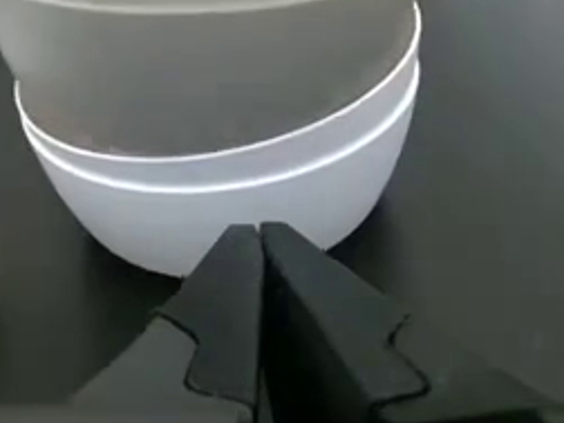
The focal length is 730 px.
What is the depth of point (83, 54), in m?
0.214
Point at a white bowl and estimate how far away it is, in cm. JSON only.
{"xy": [160, 224], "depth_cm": 25.2}
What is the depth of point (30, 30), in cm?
21.8
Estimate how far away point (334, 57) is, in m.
0.218
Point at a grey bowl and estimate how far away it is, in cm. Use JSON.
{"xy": [267, 43], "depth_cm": 20.5}
